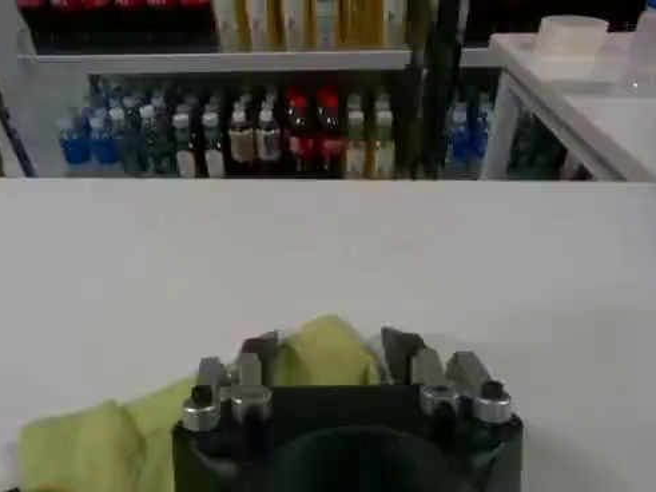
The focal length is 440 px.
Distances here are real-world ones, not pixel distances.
Operator: What distance separates the point at (123, 225) from the point at (18, 92)?
Robot: 95 cm
Operator: What's the distance to the point at (384, 353) from the camera position?
Robot: 20 cm
Operator: From the viewpoint of this shot, is the point at (641, 332) under 40 cm away? True or false?
Robot: True
Operator: Looking at this photo, what's the depth of the point at (217, 348)?
Robot: 20 cm
Operator: how far away is the point at (531, 383) from the camera in this shot
Robot: 19 cm
Operator: distance camera the point at (18, 92)
Robot: 96 cm
Operator: How far from the point at (519, 274) is the point at (217, 348)?
Robot: 17 cm
